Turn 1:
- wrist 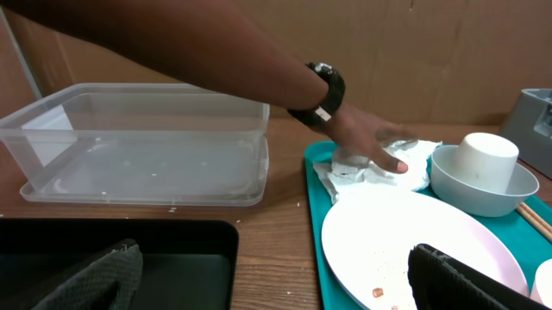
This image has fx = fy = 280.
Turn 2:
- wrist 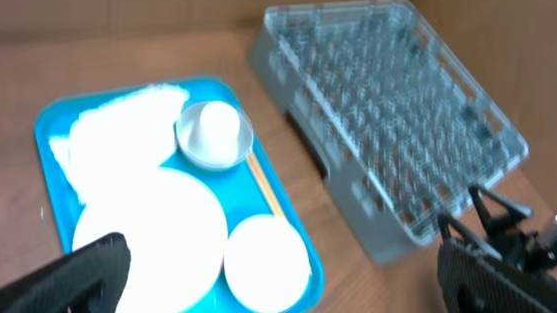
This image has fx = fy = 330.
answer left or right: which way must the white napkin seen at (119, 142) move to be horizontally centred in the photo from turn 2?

right

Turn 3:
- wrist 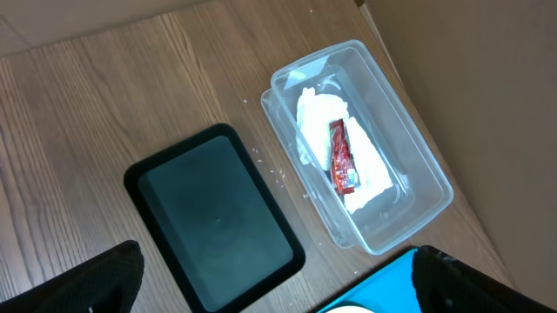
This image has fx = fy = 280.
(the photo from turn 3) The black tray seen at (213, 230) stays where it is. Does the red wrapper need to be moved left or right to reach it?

left

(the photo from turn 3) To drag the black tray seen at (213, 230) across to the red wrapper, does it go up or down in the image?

up

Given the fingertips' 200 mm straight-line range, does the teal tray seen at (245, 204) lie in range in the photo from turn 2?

nope

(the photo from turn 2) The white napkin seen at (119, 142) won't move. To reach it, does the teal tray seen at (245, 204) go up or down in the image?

up

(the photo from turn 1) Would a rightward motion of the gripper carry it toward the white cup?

yep

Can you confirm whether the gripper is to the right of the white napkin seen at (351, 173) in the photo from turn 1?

nope

